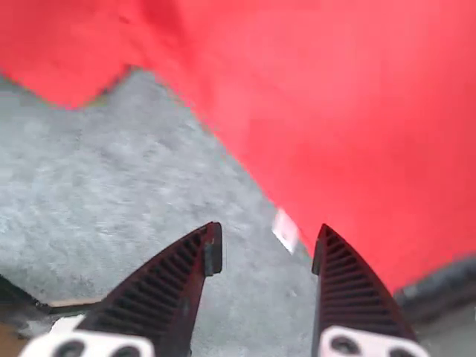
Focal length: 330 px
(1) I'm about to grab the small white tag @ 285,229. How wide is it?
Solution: 14 millimeters
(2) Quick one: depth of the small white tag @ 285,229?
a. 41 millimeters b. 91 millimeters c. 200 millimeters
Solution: c. 200 millimeters
